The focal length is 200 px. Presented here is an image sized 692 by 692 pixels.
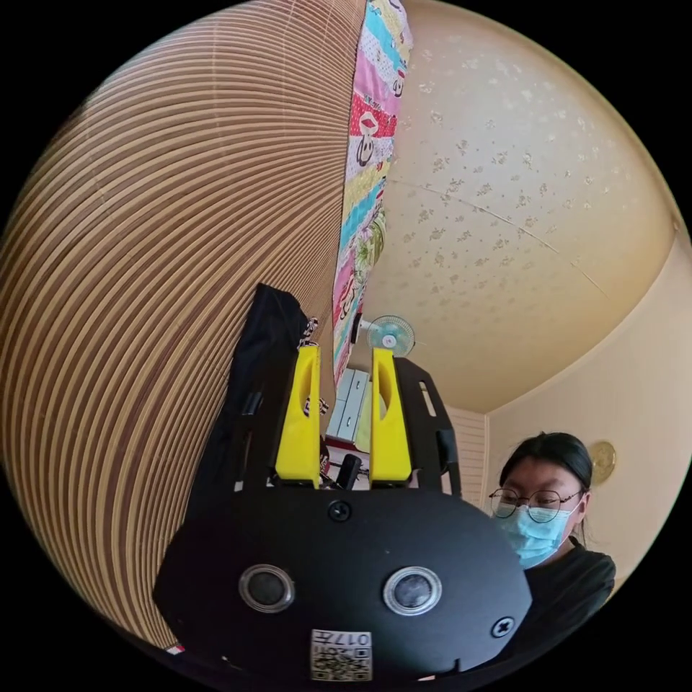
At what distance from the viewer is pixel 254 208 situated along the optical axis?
0.481 ft

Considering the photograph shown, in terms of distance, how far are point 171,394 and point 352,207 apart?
59.8cm

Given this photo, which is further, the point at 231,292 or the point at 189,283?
the point at 231,292

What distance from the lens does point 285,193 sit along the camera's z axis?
0.18 m

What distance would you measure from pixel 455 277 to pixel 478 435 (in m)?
2.77

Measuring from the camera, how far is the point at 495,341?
158.1cm

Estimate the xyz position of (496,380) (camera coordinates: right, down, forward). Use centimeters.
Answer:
(179.1, 33.0, 208.2)

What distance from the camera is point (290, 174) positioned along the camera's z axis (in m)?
0.17

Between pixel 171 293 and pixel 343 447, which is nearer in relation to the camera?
pixel 171 293

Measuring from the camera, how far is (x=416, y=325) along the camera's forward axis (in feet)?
5.63

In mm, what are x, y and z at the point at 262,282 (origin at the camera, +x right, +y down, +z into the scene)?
(-97, -81, 210)

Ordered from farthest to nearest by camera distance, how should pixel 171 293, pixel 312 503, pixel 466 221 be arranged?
1. pixel 466 221
2. pixel 171 293
3. pixel 312 503

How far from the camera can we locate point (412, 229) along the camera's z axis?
3.397 ft

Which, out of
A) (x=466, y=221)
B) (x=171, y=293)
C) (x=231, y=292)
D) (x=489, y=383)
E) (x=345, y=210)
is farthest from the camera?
(x=489, y=383)

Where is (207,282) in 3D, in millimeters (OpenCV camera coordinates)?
(-110, -55, 131)

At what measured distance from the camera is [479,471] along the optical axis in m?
2.46

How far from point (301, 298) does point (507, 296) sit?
1522 mm

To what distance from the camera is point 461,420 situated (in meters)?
2.89

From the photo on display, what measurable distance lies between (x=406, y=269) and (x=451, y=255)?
319 mm

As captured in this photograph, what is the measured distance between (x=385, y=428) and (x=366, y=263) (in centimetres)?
95.0

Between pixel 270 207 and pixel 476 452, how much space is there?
3.65 meters

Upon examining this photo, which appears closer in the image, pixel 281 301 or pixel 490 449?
pixel 281 301

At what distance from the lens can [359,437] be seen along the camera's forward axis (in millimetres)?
2257
